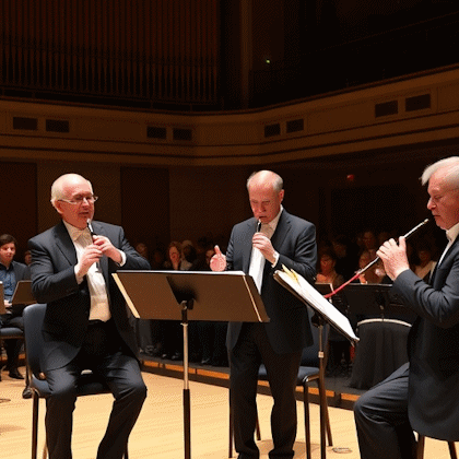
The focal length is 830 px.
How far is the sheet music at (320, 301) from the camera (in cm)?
273.6
